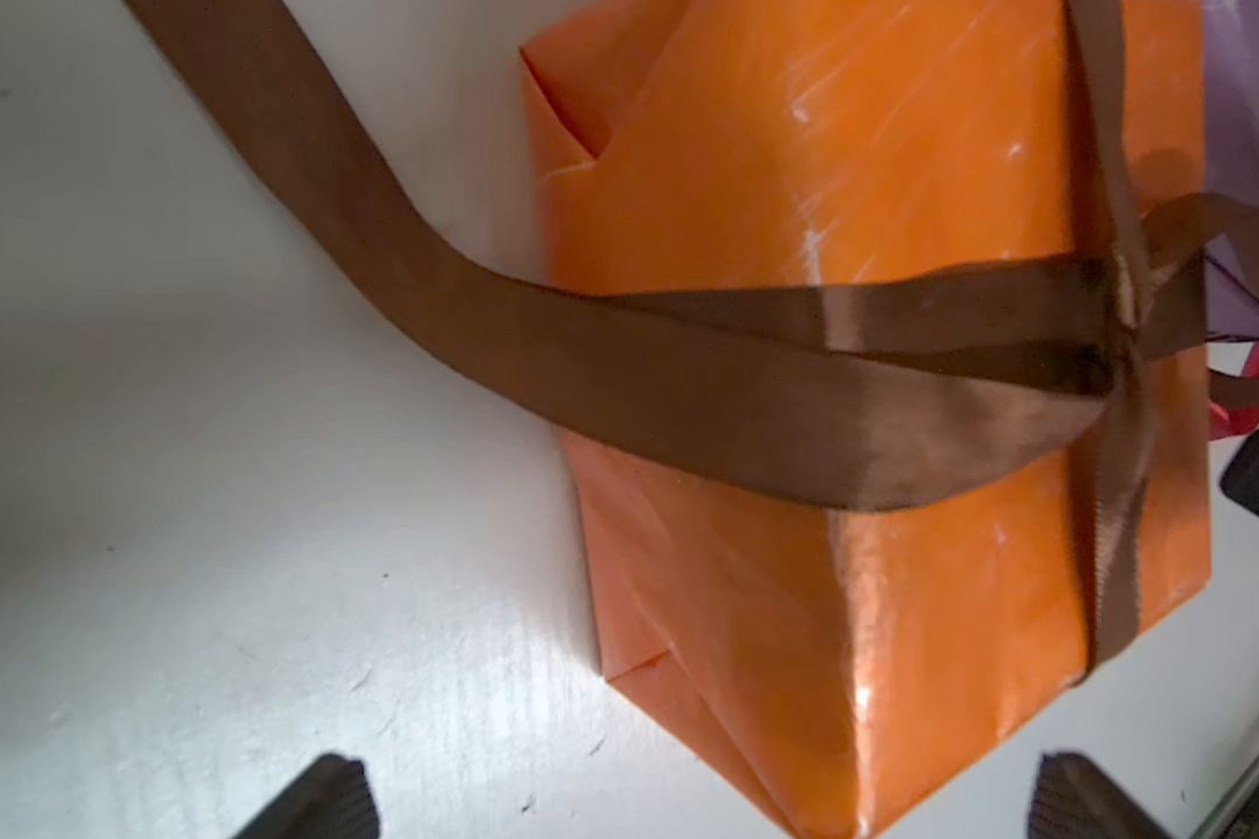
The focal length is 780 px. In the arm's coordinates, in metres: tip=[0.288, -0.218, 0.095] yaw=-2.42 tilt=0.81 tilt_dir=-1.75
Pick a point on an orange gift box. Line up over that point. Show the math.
Orange gift box: pixel (803, 112)
Spot straight below the gripper: (453, 624)
Offset right in the image ≈ 0.015 m
Offset up in the image ≈ 0.081 m
Image right, in the arm's axes = (cos(yaw), sin(yaw)) = (cos(-2.42), sin(-2.42)) = (-0.751, -0.661)
Image up, in the arm's axes = (-sin(yaw), cos(yaw)) = (0.661, -0.751)
Move = offset right × image right + offset up × image up = 0.015 × (-0.751, -0.661) + 0.081 × (0.661, -0.751) = (0.042, -0.071) m
Goal = tip + move = (0.288, -0.218) + (0.042, -0.071) = (0.330, -0.289) m
Distance to move = √(0.042² + (-0.071)²) = 0.082 m
Lined up before the move (within 0.02 m)? 0.082 ≥ 0.02, so no
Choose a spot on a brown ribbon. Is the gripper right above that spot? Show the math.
Brown ribbon: pixel (980, 363)
Spot straight below the gripper: (453, 624)
Offset right in the image ≈ 0.055 m
Offset up in the image ≈ 0.049 m
Image right, in the arm's axes = (cos(yaw), sin(yaw)) = (cos(-2.42), sin(-2.42)) = (-0.751, -0.661)
Image up, in the arm's axes = (-sin(yaw), cos(yaw)) = (0.661, -0.751)
Move = offset right × image right + offset up × image up = 0.055 × (-0.751, -0.661) + 0.049 × (0.661, -0.751) = (-0.009, -0.073) m
Goal = tip + move = (0.288, -0.218) + (-0.009, -0.073) = (0.279, -0.291) m
Distance to move = √((-0.009)² + (-0.073)²) = 0.074 m
Lined up (within 0.02 m)? 0.074 ≥ 0.02, so no
